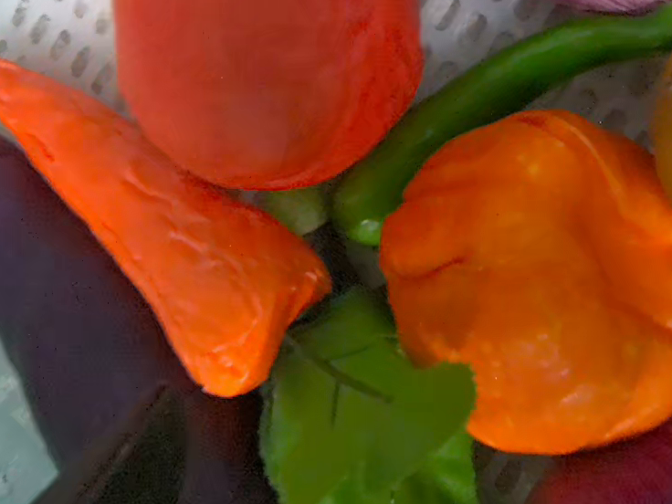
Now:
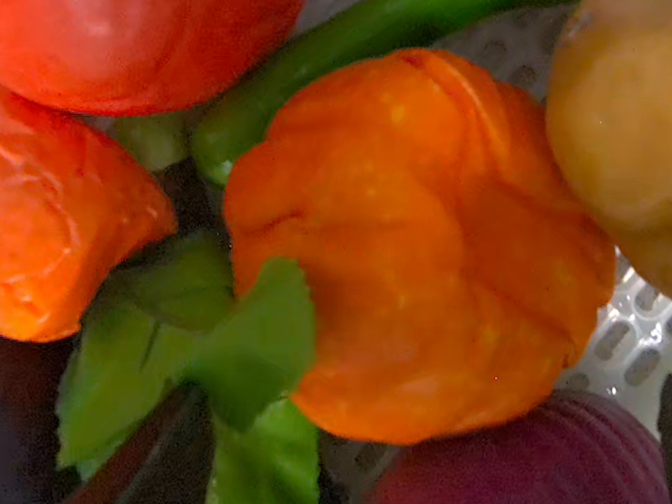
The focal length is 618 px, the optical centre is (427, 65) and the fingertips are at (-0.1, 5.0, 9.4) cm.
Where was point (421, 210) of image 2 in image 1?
[563, 249]
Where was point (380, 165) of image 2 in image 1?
[527, 215]
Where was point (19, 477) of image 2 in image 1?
out of view
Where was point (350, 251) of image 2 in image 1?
[509, 289]
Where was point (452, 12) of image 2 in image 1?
[552, 71]
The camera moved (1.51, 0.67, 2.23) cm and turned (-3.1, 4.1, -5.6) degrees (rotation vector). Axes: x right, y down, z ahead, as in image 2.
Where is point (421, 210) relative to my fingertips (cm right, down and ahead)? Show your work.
Same point in image 1: (563, 249)
Lens distortion: small
Corrected for the turn = (563, 249) rotated by (3.1, -4.1, 5.6) degrees = (499, 221)
Parallax in x = 499 - 421 = 78 px
Pixels from centre = 499 - 427 = 72 px
Depth = (focal length * move right - pixels from centre * move ahead) / parallax = (618 * 1.51 - 72 * 2.23) / 78 = (933.18 - 160.56) / 78 = 772.62 / 78 = 9.9 cm
Right of the camera = (x - centre x) * depth / focal length = (421 - 427) * 9.9 / 618 = -0.1 cm
Down from the camera = (y - centre y) * depth / focal length = (210 - 65) * 9.9 / 618 = 2.3 cm
Offset = (right, down, depth) - fingertips = (-0.1, 2.3, 9.9) - (-0.1, 5.0, 9.4) = (0.0, -2.7, 0.5) cm
If I closed now, would that point be between the fingertips? no
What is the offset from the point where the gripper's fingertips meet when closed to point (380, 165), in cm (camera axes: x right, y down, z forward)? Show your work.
Same point in image 1: (527, 215)
Lens distortion: small
Corrected for the turn = (527, 215) rotated by (3.1, -4.1, 5.6) degrees = (468, 186)
Parallax in x = 468 - 380 = 88 px
Pixels from centre = 468 - 427 = 41 px
Depth = (focal length * move right - pixels from centre * move ahead) / parallax = (618 * 1.51 - 41 * 2.23) / 88 = (933.18 - 91.43) / 88 = 841.75 / 88 = 9.6 cm
Right of the camera = (x - centre x) * depth / focal length = (380 - 427) * 9.6 / 618 = -0.7 cm
Down from the camera = (y - centre y) * depth / focal length = (165 - 65) * 9.6 / 618 = 1.6 cm
Offset = (right, down, depth) - fingertips = (-0.7, 1.6, 9.6) - (-0.1, 5.0, 9.4) = (-0.6, -3.4, 0.2) cm
If I closed now, would that point be between the fingertips? no
